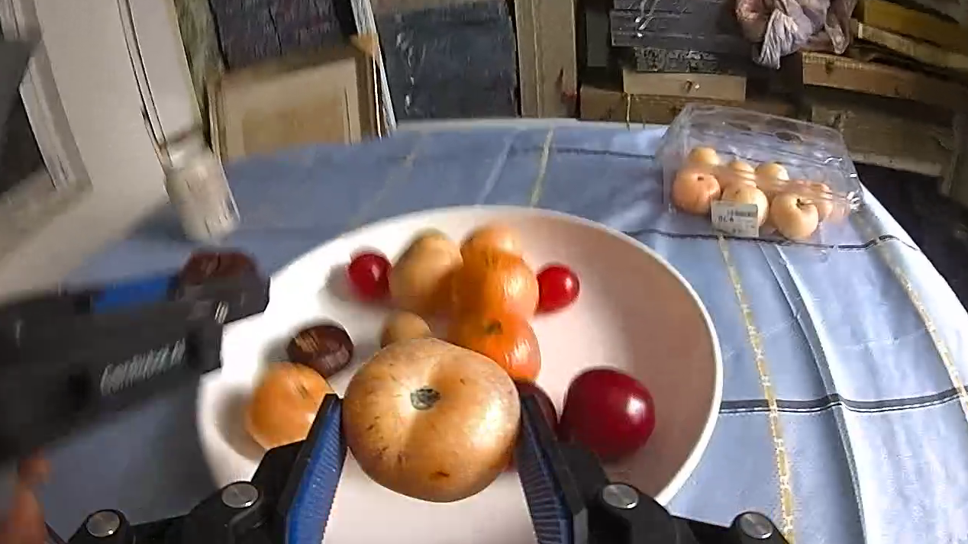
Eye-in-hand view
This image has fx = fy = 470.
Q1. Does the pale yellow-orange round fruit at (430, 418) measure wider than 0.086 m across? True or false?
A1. false

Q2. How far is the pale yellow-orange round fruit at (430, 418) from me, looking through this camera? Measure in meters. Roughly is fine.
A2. 0.11 m

